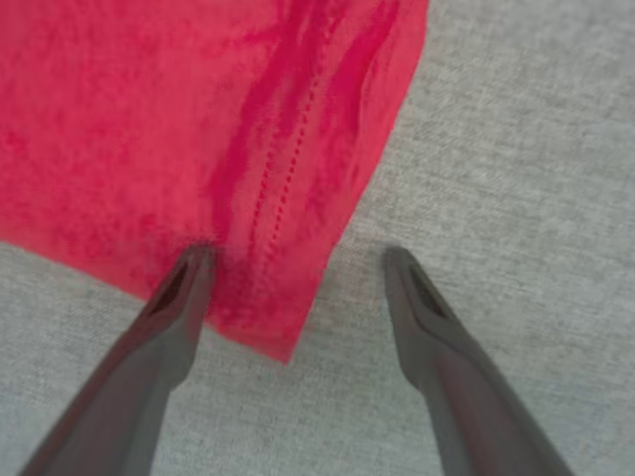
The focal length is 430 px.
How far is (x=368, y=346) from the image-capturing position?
11.3cm

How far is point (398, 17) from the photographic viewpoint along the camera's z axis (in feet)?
0.277

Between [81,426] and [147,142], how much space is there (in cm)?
5.9

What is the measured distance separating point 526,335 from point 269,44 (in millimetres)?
93

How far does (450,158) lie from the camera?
9.9 cm

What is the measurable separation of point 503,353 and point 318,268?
0.175 ft

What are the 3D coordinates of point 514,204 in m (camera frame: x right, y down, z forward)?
(0.045, -0.008, 0.103)

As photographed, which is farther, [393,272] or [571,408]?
[571,408]

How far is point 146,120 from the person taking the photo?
9.1cm

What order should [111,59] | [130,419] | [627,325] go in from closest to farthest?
[130,419] → [111,59] → [627,325]

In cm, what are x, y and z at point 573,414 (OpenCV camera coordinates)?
(6.8, 4.7, 12.2)

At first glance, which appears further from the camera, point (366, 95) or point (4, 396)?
point (4, 396)

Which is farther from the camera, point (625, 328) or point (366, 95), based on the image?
point (625, 328)

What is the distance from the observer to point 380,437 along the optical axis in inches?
4.88

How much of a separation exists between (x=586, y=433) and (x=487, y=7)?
0.114m

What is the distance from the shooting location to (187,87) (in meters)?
0.089

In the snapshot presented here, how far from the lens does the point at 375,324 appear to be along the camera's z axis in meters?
0.111

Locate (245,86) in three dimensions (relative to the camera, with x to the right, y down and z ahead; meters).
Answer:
(-0.015, -0.032, 0.089)

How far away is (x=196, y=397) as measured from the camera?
11.9 centimetres

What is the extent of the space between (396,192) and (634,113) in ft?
0.179

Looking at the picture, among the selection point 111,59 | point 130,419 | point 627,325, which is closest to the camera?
point 130,419

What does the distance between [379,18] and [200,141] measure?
0.045 m

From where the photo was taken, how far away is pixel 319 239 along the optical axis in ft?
0.329
